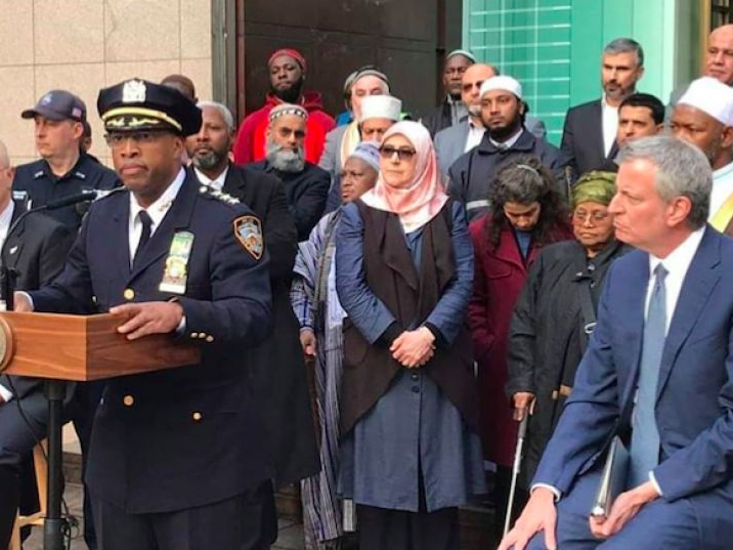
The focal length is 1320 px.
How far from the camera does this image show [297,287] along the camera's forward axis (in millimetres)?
6075

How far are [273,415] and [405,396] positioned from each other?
2.07 feet

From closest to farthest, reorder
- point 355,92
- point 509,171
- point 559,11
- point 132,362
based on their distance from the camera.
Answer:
point 132,362
point 509,171
point 355,92
point 559,11

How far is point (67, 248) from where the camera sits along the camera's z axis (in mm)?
5424

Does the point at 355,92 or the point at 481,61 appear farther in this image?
the point at 481,61

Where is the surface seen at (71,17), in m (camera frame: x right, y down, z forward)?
(-2.04, -1.78, 9.07)

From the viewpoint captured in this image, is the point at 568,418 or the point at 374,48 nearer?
the point at 568,418

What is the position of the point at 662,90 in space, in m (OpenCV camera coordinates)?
(2.01, -1.25, 8.93)

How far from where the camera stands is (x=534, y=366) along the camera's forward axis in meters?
5.35

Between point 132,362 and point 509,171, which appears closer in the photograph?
point 132,362

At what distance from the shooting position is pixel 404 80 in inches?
366

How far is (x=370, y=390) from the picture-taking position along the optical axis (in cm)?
540

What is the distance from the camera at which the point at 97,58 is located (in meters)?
8.98

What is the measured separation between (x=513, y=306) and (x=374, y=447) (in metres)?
0.87

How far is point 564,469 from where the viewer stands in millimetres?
4070

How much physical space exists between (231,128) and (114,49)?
10.5 ft

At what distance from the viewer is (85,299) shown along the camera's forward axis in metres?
4.15

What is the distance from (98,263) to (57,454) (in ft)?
2.01

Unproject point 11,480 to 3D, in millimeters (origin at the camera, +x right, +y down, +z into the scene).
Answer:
(-1426, 827, 5273)

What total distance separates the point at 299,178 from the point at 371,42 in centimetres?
286

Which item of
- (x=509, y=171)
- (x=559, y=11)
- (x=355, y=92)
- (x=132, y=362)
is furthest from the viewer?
(x=559, y=11)

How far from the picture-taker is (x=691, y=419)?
12.6 ft

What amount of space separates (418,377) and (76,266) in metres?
1.70
